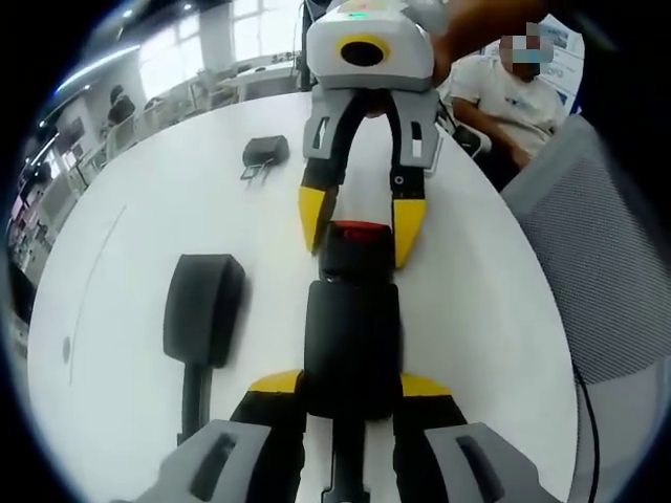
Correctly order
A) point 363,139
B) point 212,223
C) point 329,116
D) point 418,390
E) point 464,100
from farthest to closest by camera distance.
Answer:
point 464,100 → point 363,139 → point 212,223 → point 329,116 → point 418,390

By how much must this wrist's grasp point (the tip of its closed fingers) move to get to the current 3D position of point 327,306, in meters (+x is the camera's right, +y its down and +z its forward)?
(-0.013, -0.038, 0.002)

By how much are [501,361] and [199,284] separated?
22.8cm

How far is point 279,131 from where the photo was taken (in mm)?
310

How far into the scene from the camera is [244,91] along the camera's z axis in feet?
4.098

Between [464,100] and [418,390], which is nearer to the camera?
[418,390]

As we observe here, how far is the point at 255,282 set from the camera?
0.161 meters

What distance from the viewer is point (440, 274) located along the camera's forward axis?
0.169m

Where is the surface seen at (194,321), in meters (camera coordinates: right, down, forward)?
(-0.097, 0.034, 0.116)

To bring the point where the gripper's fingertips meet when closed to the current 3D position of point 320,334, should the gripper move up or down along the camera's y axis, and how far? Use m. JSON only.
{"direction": "up", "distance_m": 0.024}

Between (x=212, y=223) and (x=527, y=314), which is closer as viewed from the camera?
(x=527, y=314)

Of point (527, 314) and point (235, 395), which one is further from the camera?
point (527, 314)

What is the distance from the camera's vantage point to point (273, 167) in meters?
0.245

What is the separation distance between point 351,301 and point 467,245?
0.447 feet

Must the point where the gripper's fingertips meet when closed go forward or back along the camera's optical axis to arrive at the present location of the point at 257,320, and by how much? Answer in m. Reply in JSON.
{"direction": "forward", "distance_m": 0.030}

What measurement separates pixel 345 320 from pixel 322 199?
0.291 ft

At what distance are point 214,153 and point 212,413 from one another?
0.356m

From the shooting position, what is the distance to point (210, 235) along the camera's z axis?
0.186m

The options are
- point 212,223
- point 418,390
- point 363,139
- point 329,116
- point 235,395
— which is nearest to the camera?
point 418,390

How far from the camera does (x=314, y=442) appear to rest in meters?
0.103

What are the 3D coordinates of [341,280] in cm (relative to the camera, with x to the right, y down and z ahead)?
(-0.3, 0.8, 14.7)

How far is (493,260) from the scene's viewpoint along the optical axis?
179mm

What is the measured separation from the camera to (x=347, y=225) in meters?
0.157

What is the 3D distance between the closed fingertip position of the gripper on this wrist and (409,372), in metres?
0.041

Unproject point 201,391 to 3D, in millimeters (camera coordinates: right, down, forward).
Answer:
(-98, 84, 110)

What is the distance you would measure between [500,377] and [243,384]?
184 millimetres

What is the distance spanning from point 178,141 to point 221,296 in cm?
48.4
